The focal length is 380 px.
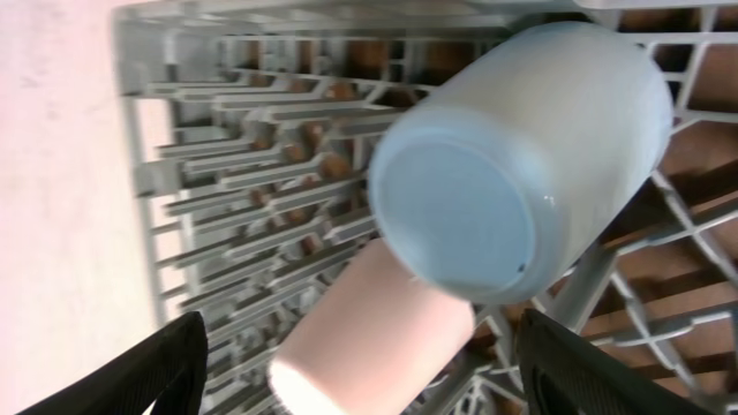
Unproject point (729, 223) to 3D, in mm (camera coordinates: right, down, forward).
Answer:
(140, 7, 143)

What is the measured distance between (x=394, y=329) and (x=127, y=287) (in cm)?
48.2

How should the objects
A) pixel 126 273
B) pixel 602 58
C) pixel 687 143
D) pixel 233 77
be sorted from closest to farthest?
pixel 602 58 < pixel 687 143 < pixel 233 77 < pixel 126 273

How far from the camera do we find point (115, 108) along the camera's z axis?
0.436 m

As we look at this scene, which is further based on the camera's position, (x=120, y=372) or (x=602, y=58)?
(x=602, y=58)

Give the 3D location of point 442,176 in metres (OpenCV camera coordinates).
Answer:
(0.021, -0.008, 0.103)

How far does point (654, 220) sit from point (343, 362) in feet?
0.474

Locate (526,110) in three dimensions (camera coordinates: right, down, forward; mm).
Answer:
(42, -25, 98)

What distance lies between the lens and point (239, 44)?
0.316m

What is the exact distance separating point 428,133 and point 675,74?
11.3cm

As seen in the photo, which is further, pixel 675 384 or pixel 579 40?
pixel 675 384

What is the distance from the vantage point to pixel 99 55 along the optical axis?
411mm

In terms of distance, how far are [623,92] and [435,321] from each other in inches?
4.43

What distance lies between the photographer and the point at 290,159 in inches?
12.35

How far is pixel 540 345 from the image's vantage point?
7.6cm

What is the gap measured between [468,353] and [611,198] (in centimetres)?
16.2

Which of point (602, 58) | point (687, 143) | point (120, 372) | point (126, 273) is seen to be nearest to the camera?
point (120, 372)

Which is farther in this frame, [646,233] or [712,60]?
[646,233]

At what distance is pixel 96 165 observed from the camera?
438 mm

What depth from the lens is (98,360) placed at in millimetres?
501

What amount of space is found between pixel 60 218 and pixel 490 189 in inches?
19.92

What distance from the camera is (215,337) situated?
0.447 metres

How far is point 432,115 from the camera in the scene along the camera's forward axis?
103mm
